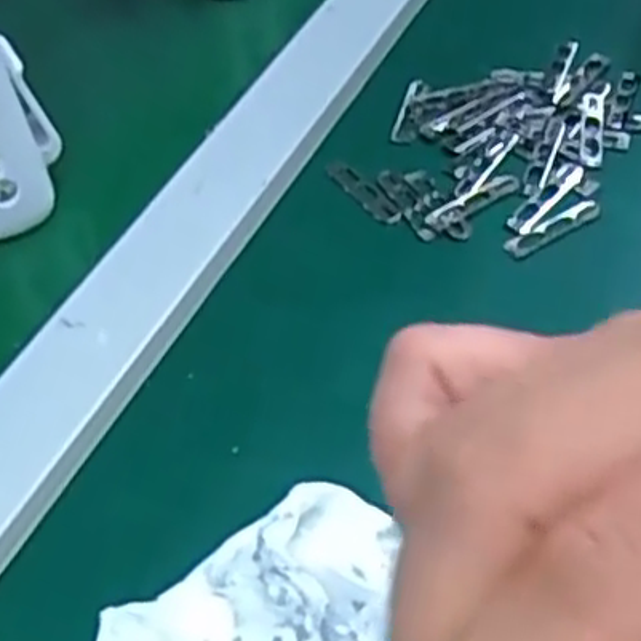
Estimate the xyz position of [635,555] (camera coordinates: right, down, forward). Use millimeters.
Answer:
(38, 28, 117)

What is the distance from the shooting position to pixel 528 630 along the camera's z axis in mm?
119

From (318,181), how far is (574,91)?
122mm

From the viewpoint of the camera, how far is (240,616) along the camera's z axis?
27.4 centimetres

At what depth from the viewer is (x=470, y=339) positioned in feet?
0.587

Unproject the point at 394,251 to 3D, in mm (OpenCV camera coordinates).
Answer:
(28, -26, 377)

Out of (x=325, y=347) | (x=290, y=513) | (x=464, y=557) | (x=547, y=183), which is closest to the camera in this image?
(x=464, y=557)

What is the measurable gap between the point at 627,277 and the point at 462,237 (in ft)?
0.208

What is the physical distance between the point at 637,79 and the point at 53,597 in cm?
31.0

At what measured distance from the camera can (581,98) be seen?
425 millimetres

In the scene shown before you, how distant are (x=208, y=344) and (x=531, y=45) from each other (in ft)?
0.958

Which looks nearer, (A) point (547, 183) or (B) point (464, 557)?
(B) point (464, 557)

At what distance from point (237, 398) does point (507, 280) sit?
107 mm

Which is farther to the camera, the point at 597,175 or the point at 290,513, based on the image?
the point at 597,175

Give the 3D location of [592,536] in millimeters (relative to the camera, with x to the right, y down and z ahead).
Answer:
(33, 26, 119)

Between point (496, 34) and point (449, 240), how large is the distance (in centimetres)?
21.1

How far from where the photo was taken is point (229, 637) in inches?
10.72

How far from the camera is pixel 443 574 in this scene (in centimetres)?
12.7

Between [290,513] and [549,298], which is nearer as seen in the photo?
[290,513]

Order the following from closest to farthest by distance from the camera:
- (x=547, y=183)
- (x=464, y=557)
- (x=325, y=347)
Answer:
(x=464, y=557), (x=325, y=347), (x=547, y=183)

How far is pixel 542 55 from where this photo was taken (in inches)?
21.16

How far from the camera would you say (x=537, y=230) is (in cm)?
37.7

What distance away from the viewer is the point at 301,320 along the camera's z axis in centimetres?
35.8
